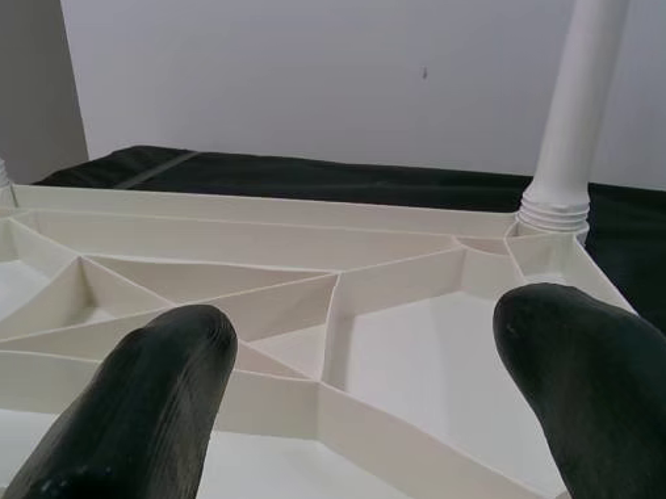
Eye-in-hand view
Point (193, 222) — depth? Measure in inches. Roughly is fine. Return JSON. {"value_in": 14}
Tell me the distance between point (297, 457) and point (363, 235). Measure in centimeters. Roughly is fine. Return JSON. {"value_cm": 16}
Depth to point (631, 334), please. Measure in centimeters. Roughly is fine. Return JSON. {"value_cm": 7}
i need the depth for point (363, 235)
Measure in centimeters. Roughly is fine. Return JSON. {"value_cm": 34}
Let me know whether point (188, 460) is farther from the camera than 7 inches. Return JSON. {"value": false}
